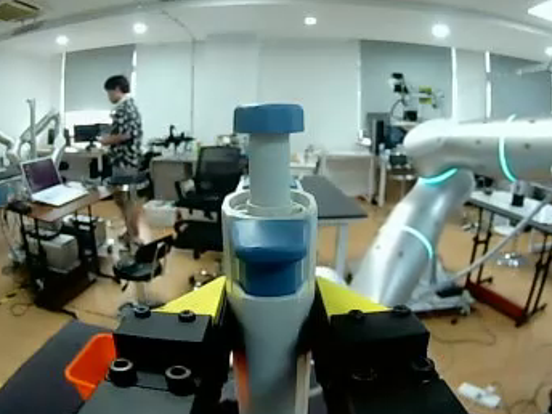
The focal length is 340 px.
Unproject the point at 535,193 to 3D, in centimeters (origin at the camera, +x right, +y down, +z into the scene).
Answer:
(231.4, -1.8, 241.5)

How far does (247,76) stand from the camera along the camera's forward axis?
15.901 ft

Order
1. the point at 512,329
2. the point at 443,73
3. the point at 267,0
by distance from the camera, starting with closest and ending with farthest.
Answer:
the point at 512,329
the point at 267,0
the point at 443,73

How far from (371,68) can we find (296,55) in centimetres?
119.8

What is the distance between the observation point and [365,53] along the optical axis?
187.26 inches

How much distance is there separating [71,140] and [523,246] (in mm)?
6749

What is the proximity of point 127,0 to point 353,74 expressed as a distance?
11.213ft

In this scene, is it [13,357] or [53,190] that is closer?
[13,357]

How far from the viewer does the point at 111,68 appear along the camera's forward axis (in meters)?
4.897

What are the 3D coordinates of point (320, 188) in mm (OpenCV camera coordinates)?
(316, -129, 2435)

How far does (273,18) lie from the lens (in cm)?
378.7

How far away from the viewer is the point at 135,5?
3.202 m

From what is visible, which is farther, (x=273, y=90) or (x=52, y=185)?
(x=273, y=90)

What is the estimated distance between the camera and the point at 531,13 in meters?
2.546

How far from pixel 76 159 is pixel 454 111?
6.147 meters

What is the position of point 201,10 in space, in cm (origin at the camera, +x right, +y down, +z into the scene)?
(-87.0, -224.7, 339.9)

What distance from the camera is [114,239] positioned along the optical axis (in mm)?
3020

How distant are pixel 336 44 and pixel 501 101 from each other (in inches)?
120.71

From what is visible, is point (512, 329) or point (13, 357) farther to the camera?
point (512, 329)

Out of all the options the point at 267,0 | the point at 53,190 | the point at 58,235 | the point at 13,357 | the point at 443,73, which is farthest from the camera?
the point at 443,73

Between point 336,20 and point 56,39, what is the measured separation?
13.338 feet

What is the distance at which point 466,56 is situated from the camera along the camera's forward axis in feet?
15.466

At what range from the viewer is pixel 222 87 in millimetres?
4894
